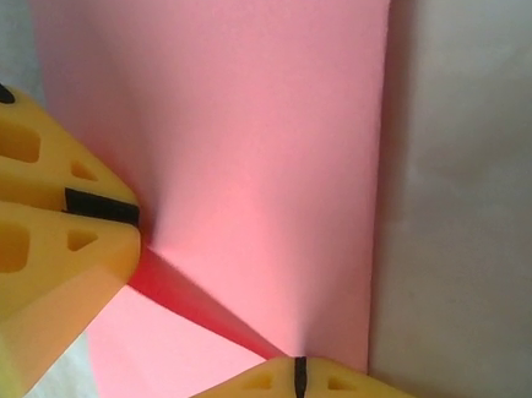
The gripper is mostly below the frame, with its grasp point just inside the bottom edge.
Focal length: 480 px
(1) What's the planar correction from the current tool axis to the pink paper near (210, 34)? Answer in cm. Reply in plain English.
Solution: You'd move 1.6 cm left and 6.2 cm up.
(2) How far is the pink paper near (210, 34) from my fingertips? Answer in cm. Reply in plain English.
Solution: Around 6.7 cm to the pink paper near (210, 34).
